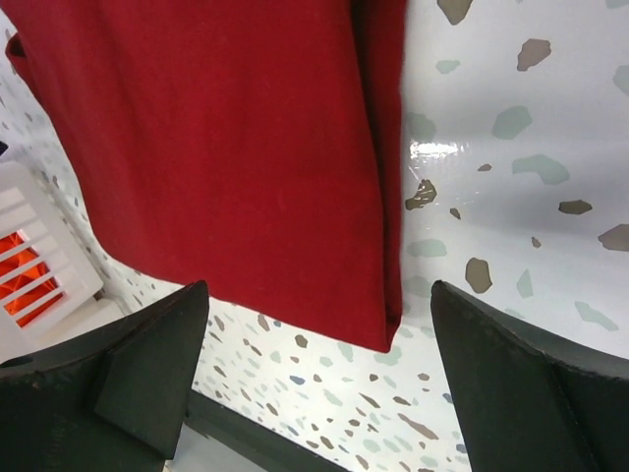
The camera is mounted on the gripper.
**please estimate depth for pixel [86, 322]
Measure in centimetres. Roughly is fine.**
I'd estimate 49 cm.

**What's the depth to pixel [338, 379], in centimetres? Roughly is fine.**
About 31 cm.

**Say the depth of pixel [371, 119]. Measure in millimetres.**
That's 165 mm.

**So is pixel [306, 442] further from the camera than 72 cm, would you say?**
No

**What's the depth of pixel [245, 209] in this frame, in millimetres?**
Roughly 209 mm from the viewpoint.

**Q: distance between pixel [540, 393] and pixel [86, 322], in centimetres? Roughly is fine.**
I'd say 54 cm.

